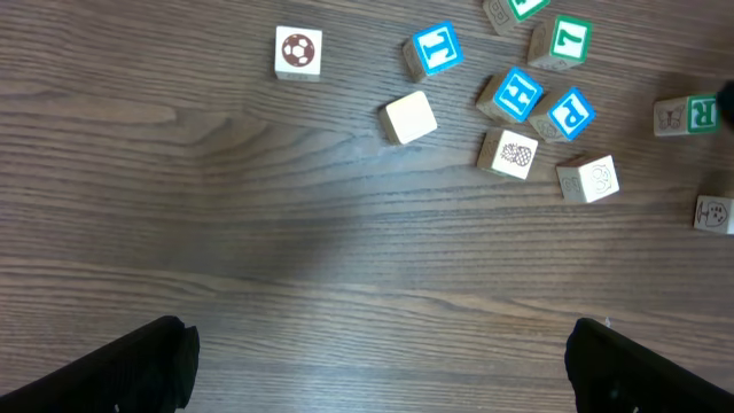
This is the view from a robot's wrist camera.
How far does the plain block at <410, 117> lie from the point of view of this shot?
26.4 centimeters
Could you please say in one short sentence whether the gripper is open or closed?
The gripper is open.
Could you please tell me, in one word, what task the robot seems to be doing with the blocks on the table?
Sorting
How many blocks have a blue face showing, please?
Three blocks
